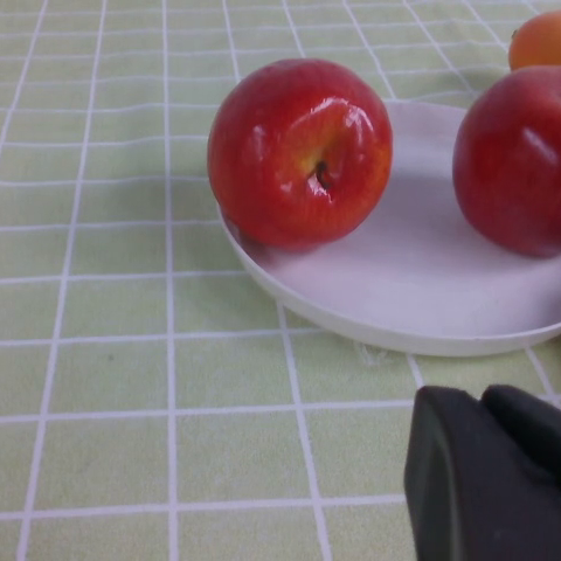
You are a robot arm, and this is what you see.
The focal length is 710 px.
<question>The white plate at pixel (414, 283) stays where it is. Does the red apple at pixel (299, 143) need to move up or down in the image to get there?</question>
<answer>Down.</answer>
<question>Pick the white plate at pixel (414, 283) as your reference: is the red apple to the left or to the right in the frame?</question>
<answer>Left.</answer>
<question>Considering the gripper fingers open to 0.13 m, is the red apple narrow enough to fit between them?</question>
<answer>Yes.</answer>
